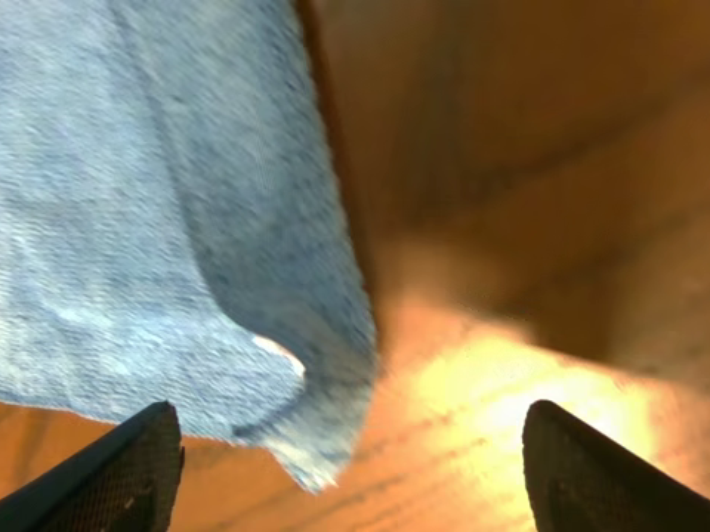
- What's the depth of the table at (647, 178) in this frame?
- 9.9 cm
- What is the distance between the camera and the surface at (173, 370)?
- 15.4 cm
- How much distance lies between the table at (647, 178) and the blue cloth at (71, 209), point to point?
- 16.0 cm
